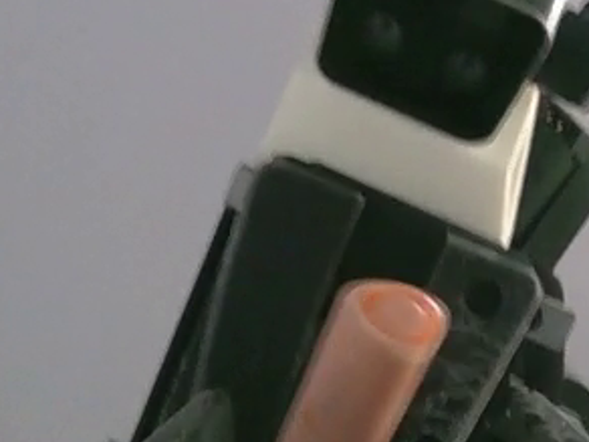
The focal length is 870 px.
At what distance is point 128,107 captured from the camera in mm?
749

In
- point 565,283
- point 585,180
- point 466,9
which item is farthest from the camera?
point 565,283

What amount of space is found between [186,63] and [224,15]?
0.165 ft

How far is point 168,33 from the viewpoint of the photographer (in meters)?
0.739

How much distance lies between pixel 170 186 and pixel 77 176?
0.257 ft

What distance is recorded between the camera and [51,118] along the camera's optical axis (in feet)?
2.475

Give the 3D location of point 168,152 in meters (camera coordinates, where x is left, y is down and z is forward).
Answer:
(0.104, -0.056, 0.750)

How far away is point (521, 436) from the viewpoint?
4.78 inches

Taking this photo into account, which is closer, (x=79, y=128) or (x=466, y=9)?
(x=466, y=9)

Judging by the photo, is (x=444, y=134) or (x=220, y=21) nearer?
(x=444, y=134)

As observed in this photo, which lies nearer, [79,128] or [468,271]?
[468,271]

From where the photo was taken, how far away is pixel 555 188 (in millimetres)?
251

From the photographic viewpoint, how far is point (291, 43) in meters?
0.731

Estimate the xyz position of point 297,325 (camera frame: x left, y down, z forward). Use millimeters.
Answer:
(-1, 20, 162)

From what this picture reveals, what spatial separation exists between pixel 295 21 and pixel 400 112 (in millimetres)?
564

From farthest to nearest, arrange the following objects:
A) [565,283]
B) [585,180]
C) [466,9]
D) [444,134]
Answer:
[565,283], [585,180], [444,134], [466,9]

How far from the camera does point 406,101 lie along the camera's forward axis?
180mm

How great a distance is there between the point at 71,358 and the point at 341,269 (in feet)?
2.139

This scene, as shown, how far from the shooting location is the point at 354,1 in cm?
16.7

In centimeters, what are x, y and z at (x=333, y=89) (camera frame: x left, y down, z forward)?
(-0.9, -2.7, 18.4)

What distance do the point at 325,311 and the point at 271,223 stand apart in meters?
0.020

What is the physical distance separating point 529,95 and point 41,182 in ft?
2.098

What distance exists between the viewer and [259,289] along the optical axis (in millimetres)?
164
